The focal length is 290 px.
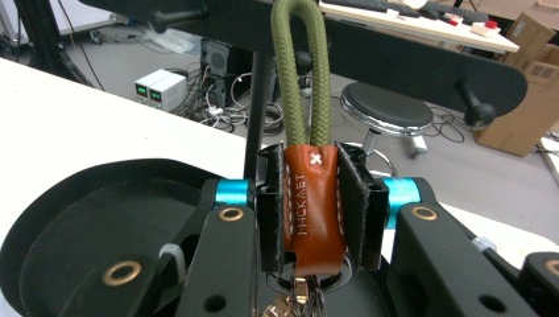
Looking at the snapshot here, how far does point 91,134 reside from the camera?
0.336 m

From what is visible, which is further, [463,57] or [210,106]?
[210,106]

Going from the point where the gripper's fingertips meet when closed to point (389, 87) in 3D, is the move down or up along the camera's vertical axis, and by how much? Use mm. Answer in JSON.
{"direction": "up", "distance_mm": 41}

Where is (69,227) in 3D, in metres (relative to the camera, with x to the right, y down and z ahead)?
(-0.176, 0.058, 0.238)

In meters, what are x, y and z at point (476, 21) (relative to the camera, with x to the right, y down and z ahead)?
(0.866, -0.598, 1.248)

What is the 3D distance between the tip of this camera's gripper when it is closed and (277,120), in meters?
1.538

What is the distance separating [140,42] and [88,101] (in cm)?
213.6

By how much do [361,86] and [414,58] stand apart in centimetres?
98.0

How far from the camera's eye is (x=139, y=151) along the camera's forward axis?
1.069 ft

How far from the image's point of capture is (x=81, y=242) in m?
0.232

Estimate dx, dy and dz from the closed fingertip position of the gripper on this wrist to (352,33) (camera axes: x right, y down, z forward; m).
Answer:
(0.025, -0.064, 0.020)

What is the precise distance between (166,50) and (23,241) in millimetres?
2267

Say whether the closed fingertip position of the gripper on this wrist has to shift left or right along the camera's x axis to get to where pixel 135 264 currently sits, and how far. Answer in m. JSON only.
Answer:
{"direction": "left", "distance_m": 0.035}

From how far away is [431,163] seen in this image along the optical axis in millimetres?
1561

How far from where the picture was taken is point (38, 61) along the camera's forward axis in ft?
3.743

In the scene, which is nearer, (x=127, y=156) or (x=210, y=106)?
(x=127, y=156)

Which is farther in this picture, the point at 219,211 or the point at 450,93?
the point at 450,93

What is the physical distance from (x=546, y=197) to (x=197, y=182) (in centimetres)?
191.4

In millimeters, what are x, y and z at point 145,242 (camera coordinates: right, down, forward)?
(-113, 71, 241)

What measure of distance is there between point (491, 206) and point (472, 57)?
1.583m

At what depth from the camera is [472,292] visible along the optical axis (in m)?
0.046

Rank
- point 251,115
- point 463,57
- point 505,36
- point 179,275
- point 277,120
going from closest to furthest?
point 179,275 → point 463,57 → point 251,115 → point 277,120 → point 505,36

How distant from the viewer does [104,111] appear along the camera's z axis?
15.87 inches

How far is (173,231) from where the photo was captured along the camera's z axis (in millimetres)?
253

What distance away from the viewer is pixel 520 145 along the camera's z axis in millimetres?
1709

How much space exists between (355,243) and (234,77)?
166.0 cm

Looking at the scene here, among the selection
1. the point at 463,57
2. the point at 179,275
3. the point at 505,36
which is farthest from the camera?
the point at 505,36
